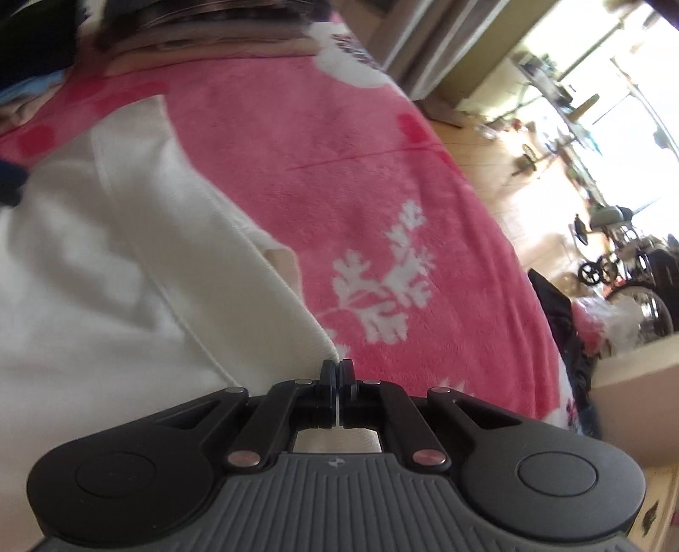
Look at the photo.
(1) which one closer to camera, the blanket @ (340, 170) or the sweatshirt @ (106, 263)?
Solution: The sweatshirt.
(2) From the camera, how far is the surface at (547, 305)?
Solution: 654 millimeters.
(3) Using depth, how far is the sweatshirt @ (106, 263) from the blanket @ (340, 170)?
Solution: 187 millimeters.
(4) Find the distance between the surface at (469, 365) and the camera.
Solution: 230 millimeters.
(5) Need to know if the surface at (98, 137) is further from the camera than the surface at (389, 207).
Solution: No.
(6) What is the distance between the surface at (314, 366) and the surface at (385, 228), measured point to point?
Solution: 135 millimeters.
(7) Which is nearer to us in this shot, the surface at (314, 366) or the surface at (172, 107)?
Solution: The surface at (314, 366).
